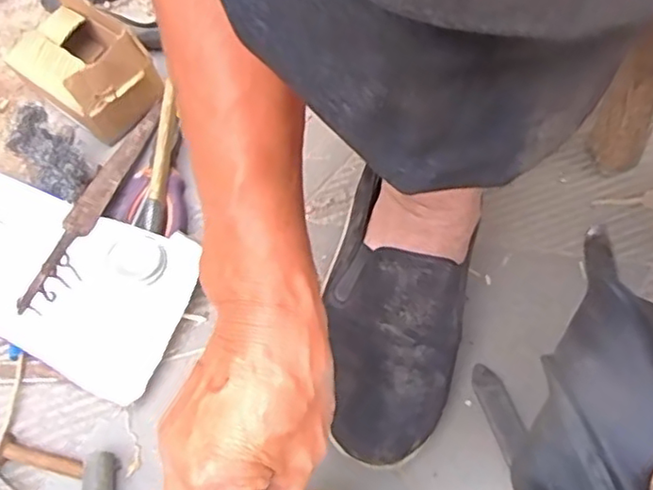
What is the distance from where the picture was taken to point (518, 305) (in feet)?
1.551

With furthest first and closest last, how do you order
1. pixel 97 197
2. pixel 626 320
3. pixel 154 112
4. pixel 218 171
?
1. pixel 154 112
2. pixel 97 197
3. pixel 218 171
4. pixel 626 320

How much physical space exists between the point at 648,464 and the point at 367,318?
0.800ft

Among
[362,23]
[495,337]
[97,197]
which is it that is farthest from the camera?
[97,197]

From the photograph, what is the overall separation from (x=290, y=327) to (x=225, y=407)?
4.3 centimetres

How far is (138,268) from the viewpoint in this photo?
1.544ft

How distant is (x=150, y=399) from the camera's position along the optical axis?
0.443 meters

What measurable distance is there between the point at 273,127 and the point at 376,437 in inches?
8.54

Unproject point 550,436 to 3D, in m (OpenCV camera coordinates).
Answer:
(0.072, 0.062, 0.205)

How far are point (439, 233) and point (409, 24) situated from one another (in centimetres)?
28.6

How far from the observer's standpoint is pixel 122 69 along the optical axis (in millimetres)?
527

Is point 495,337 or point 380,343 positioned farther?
point 495,337

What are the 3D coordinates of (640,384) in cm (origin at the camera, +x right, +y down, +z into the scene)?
(10.0, 4.4, 20.2)

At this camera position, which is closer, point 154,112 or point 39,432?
point 39,432

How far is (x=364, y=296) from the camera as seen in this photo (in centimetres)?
43.1

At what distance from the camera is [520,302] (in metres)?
0.474

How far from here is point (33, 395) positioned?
1.470 feet

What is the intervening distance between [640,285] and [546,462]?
0.330m

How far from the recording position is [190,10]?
0.264m

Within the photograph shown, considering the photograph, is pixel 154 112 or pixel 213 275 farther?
pixel 154 112

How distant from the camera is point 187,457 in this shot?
0.261 metres

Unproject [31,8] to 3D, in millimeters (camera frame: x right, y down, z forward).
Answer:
(-327, -262, 675)

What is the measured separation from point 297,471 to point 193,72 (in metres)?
0.182
